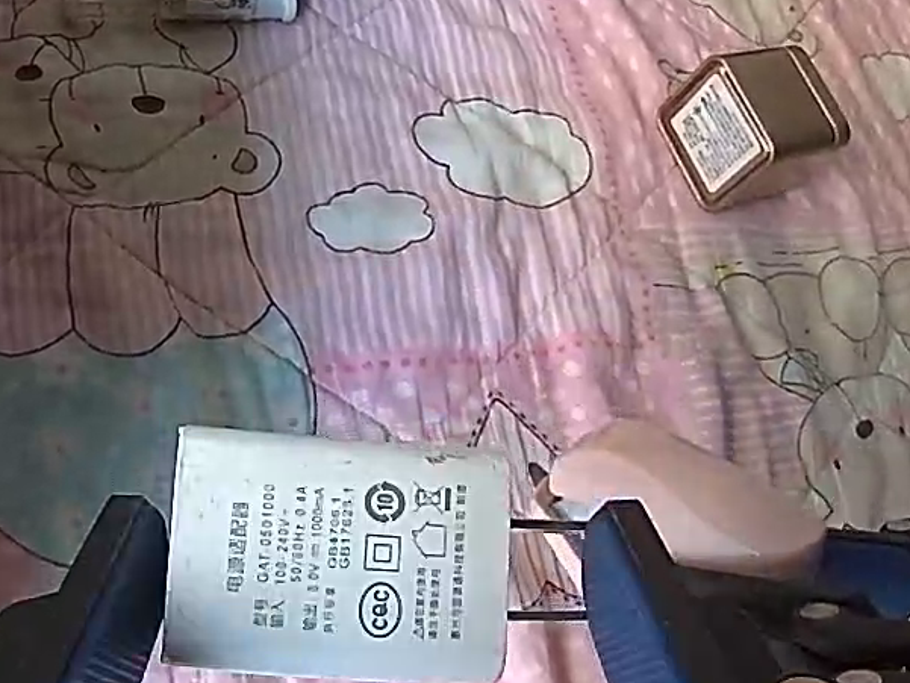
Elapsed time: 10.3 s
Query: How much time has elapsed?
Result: The elapsed time is 10.3 s.
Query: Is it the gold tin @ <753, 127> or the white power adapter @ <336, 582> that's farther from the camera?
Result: the gold tin
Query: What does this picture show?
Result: A gripper with blue and black jaws is holding a white power adapter above a pink quilted cloth printed with cartoon bears and clouds.
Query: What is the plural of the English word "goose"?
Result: Geese
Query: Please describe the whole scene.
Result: A white power adapter with printed labels is held between two blue and black jaws, with its two prongs pointing to the right. Below it is a pastel quilted cloth with cartoon animals and clouds, and a brownish box-shaped object with a pale label lies at the upper right. A smooth, pale beige object is also visible near the right jaw.
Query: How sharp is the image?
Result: It is a bit soft and grainy, though the larger print can still be read.
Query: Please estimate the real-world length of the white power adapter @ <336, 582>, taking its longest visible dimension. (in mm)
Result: 41 millimetres
